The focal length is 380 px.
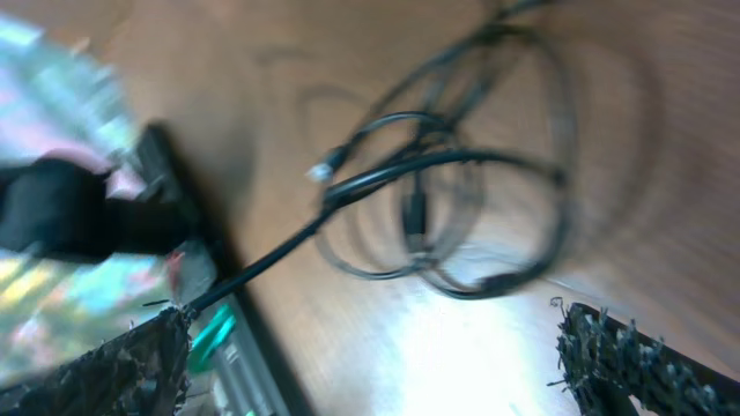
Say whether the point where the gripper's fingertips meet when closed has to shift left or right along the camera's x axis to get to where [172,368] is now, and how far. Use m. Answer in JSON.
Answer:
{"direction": "left", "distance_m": 0.047}

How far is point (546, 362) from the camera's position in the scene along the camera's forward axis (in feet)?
0.630

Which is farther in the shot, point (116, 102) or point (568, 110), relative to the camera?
point (116, 102)

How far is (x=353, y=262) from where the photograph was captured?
0.279m

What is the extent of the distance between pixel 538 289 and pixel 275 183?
0.793 feet

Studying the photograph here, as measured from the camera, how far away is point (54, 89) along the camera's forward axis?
0.740 meters

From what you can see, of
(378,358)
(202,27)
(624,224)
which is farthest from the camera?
(202,27)

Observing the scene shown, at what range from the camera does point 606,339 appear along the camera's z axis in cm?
7.4

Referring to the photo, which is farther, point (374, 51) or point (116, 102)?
point (116, 102)

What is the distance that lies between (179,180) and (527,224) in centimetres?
37.4

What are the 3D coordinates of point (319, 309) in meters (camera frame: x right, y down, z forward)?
(-0.036, 0.080, 0.292)

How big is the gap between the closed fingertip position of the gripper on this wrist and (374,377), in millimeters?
177

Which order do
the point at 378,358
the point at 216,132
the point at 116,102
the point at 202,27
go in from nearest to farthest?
1. the point at 378,358
2. the point at 216,132
3. the point at 202,27
4. the point at 116,102

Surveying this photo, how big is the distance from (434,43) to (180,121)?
37.3cm

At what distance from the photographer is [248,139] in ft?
1.284

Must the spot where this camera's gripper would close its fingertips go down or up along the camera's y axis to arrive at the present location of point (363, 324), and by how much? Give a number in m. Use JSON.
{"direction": "down", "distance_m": 0.048}

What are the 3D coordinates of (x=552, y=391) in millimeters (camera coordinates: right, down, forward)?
(94, 93, 188)

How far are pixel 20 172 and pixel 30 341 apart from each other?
111.2 centimetres

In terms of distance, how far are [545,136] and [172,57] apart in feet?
1.780

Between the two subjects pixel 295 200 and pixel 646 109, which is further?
pixel 295 200

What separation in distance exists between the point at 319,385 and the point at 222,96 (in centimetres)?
33.5

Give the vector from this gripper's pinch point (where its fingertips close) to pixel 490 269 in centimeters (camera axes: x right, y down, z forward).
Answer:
(7.2, 0.2, 12.2)

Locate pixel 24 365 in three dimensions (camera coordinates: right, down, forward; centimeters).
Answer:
(-101.5, 47.4, 110.7)

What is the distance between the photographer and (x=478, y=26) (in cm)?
24.8

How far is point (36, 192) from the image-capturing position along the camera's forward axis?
0.929 feet

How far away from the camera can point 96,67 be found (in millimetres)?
752

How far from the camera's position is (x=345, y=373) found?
0.877 ft
